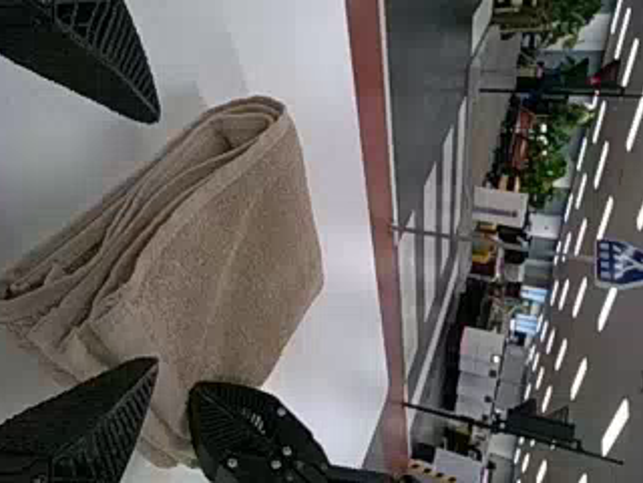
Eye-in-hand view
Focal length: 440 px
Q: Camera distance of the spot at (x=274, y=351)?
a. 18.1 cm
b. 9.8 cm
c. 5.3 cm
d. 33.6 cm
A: d
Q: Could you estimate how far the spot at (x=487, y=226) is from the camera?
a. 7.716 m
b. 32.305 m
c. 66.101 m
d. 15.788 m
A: a
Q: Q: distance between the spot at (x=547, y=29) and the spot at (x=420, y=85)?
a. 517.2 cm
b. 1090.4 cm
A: a
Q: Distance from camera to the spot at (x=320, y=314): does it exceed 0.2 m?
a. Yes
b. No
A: a
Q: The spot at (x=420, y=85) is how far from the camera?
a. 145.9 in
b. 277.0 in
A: a
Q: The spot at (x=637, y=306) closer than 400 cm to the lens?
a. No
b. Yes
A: a
